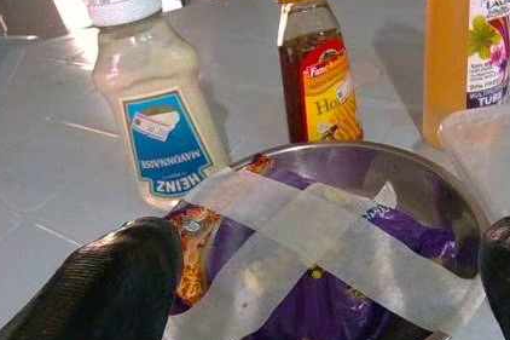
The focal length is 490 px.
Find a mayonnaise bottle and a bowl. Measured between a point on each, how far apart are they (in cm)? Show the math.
Mayonnaise bottle: pixel (145, 71), depth ≈ 27.1 cm
Bowl: pixel (354, 166), depth ≈ 29.8 cm
Gap in the image plane ≈ 12.8 cm
Depth gap = 29.8 - 27.1 = 2.7 cm
Total distance = √(gap in the image plane² + depth gap²) = √(12.8² + 2.7²) = 13.1 cm
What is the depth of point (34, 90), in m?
0.569
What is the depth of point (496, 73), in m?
0.298
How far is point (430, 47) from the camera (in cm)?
31.2
